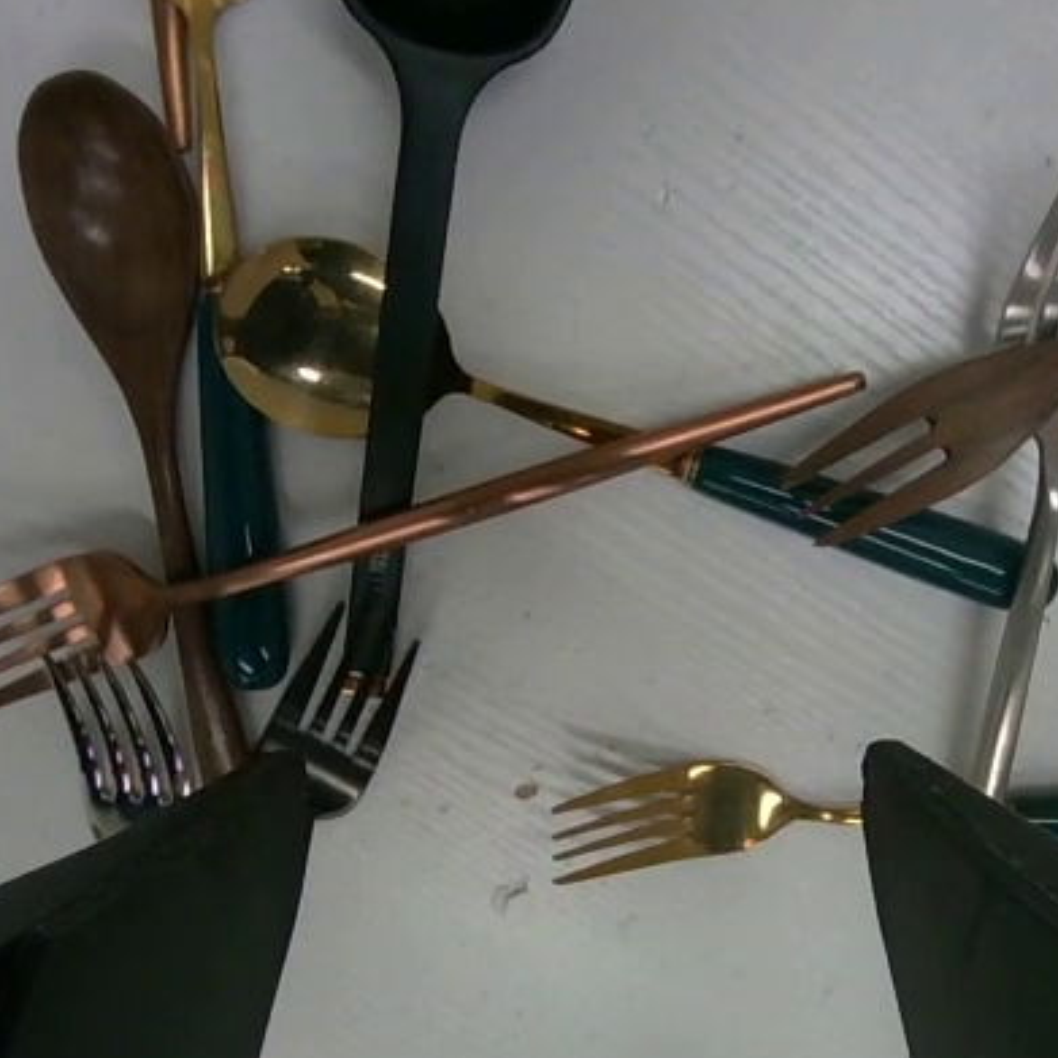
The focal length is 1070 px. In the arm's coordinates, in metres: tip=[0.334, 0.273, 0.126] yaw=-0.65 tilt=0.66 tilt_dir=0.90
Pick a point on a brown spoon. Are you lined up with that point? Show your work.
Brown spoon: at (109, 196)
Going straight down, the gripper lands at: (595, 626)
Error right in the image ≈ -0.091 m
Error up in the image ≈ 0.090 m
Image right, in the arm's axes = (cos(yaw), sin(yaw)) = (cos(-0.65), sin(-0.65)) = (0.796, -0.605)
Image up, in the arm's axes = (-sin(yaw), cos(yaw)) = (0.605, 0.796)
Move = error right · image right + error up · image up = -0.091 · (0.796, -0.605) + 0.090 · (0.605, 0.796) = (-0.018, 0.127) m
Goal = tip + move = (0.334, 0.273) + (-0.018, 0.127) = (0.316, 0.400) m
Distance to move = √((-0.018)² + 0.127²) = 0.128 m
Lined up (within 0.02 m)? 0.128 ≥ 0.02, so no
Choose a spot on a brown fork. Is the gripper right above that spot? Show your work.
Brown fork: at (986, 404)
Going straight down, the gripper lands at: (595, 626)
Error right in the image ≈ 0.081 m
Error up in the image ≈ 0.048 m
Image right, in the arm's axes = (cos(yaw), sin(yaw)) = (cos(-0.65), sin(-0.65)) = (0.796, -0.605)
Image up, in the arm's axes = (-sin(yaw), cos(yaw)) = (0.605, 0.796)
Move = error right · image right + error up · image up = 0.081 · (0.796, -0.605) + 0.048 · (0.605, 0.796) = (0.094, -0.011) m
Goal = tip + move = (0.334, 0.273) + (0.094, -0.011) = (0.428, 0.262) m
Distance to move = √(0.094² + (-0.011)²) = 0.095 m
Lined up (within 0.02 m)? 0.095 ≥ 0.02, so no
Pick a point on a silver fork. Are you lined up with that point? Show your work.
Silver fork: at (133, 764)
Going straight down, the gripper lands at: (595, 626)
Error right in the image ≈ -0.108 m
Error up in the image ≈ -0.031 m
Image right, in the arm's axes = (cos(yaw), sin(yaw)) = (cos(-0.65), sin(-0.65)) = (0.796, -0.605)
Image up, in the arm's axes = (-sin(yaw), cos(yaw)) = (0.605, 0.796)
Move = error right · image right + error up · image up = -0.108 · (0.796, -0.605) + (-0.031) · (0.605, 0.796) = (-0.105, 0.041) m
Goal = tip + move = (0.334, 0.273) + (-0.105, 0.041) = (0.229, 0.314) m
Distance to move = √((-0.105)² + 0.041²) = 0.113 m
Lined up (within 0.02 m)? 0.113 ≥ 0.02, so no
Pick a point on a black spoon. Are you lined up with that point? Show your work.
Black spoon: at (450, 28)
Going straight down, the gripper lands at: (595, 626)
Error right in the image ≈ -0.024 m
Error up in the image ≈ 0.115 m
Image right, in the arm's axes = (cos(yaw), sin(yaw)) = (cos(-0.65), sin(-0.65)) = (0.796, -0.605)
Image up, in the arm's axes = (-sin(yaw), cos(yaw)) = (0.605, 0.796)
Move = error right · image right + error up · image up = -0.024 · (0.796, -0.605) + 0.115 · (0.605, 0.796) = (0.050, 0.106) m
Goal = tip + move = (0.334, 0.273) + (0.050, 0.106) = (0.384, 0.379) m
Distance to move = √(0.050² + 0.106²) = 0.117 m
Lined up (within 0.02 m)? 0.117 ≥ 0.02, so no
